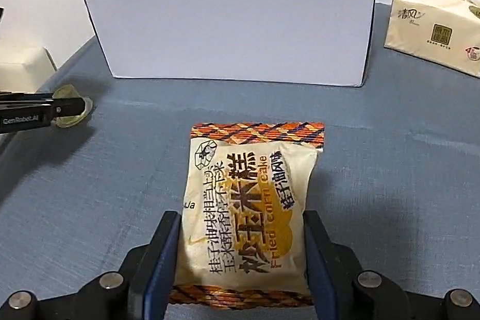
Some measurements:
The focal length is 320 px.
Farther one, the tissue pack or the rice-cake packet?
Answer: the tissue pack
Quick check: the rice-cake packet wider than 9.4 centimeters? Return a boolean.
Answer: false
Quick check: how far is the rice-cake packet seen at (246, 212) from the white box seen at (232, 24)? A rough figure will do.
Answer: 22 centimeters
